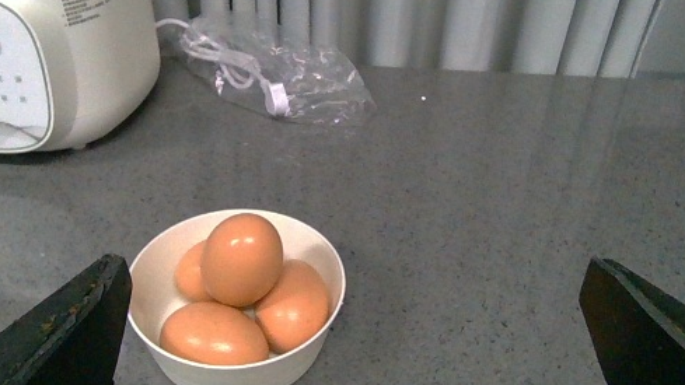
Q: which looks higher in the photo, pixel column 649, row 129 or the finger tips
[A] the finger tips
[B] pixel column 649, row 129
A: [B]
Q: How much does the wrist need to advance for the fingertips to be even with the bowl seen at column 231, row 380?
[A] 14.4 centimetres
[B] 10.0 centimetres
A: [B]
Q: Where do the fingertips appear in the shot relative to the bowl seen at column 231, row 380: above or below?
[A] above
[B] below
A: [A]
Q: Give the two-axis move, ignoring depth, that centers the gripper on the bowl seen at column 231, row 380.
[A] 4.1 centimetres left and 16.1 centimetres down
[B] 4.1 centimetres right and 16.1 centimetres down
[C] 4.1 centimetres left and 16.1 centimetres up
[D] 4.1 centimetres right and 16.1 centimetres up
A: [A]
